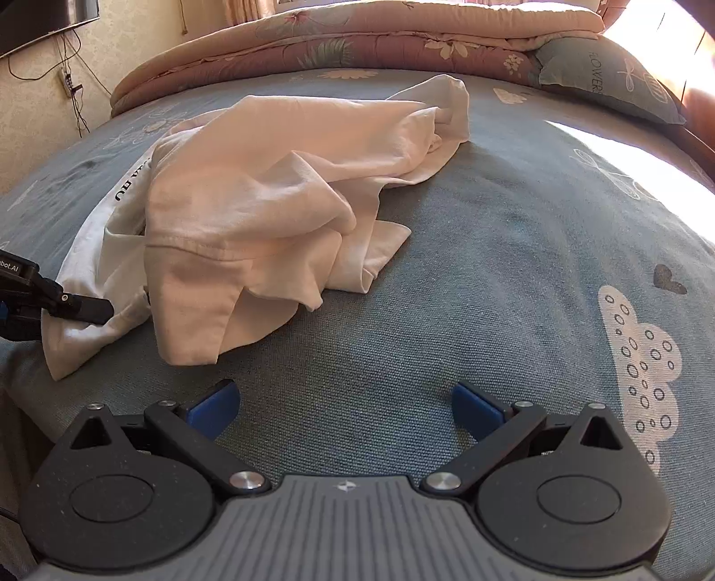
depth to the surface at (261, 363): 0.168 meters
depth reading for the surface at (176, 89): 0.931 meters
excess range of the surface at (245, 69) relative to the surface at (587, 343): 0.677 meters
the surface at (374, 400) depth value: 0.150 meters
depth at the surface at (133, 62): 1.395 meters
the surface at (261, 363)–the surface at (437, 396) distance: 0.089 meters
